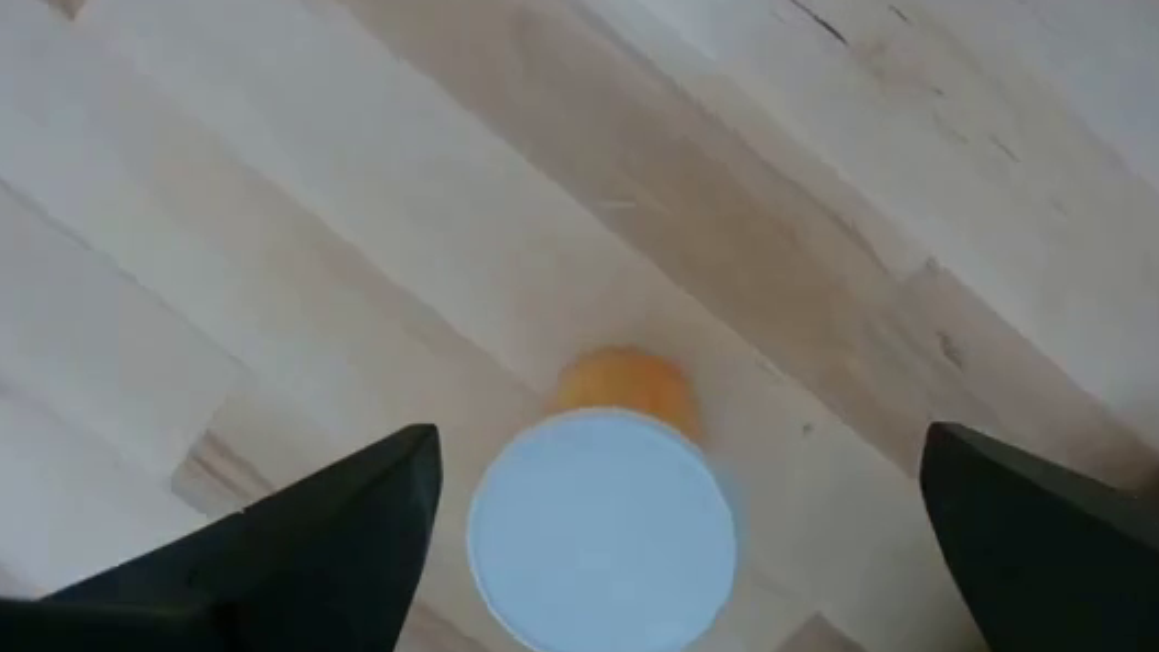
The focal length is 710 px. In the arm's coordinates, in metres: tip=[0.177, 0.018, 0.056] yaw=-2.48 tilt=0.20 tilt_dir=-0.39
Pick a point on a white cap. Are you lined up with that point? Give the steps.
White cap: pixel (604, 532)
Where the gripper would land: (688, 449)
Error right in the image ≈ -0.013 m
Error up in the image ≈ -0.015 m
Image right, in the arm's axes = (cos(yaw), sin(yaw)) = (cos(-2.48), sin(-2.48)) = (-0.789, -0.614)
Image up, in the arm's axes = (-sin(yaw), cos(yaw)) = (0.614, -0.789)
Move = error right · image right + error up · image up = -0.013 · (-0.789, -0.614) + (-0.015) · (0.614, -0.789) = (0.001, 0.020) m
Target = tip + move = (0.177, 0.018) + (0.001, 0.020) = (0.178, 0.038) m
Length of the move = √(0.001² + 0.020²) = 0.02002 m
Lined up (within 0.02 m)? 0.02002 ≥ 0.02, so no
